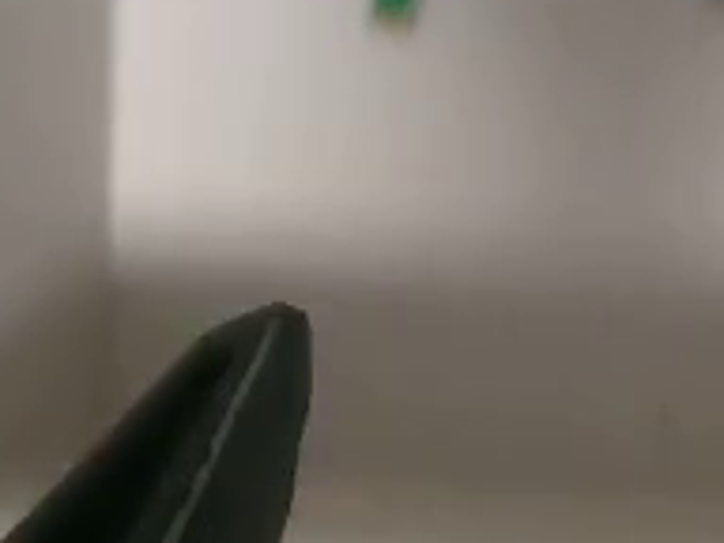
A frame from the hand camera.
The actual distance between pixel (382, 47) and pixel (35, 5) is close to 10 cm.
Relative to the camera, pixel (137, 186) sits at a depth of 42 cm.
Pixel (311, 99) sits 41 cm from the camera.
